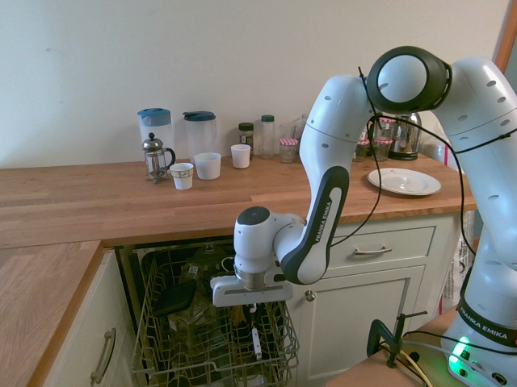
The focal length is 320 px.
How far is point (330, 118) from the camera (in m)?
0.573
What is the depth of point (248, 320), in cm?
83.4
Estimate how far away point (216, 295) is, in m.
0.767
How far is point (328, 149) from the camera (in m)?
0.595
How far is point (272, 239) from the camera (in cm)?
70.9
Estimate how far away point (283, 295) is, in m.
0.801
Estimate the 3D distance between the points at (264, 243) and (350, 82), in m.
0.355
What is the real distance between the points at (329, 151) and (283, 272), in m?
0.251
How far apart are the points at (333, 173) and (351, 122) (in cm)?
9.6
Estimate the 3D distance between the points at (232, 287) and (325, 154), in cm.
38.4
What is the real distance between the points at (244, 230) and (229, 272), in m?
0.140
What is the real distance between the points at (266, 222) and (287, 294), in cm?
23.3
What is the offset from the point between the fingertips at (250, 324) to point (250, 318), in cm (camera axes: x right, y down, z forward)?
0.1, -2.5, -2.6
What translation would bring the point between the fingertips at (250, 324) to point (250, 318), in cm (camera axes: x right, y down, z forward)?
0.1, -2.7, -2.7
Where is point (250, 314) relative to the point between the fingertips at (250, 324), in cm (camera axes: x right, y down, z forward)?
0.1, -4.0, -3.4
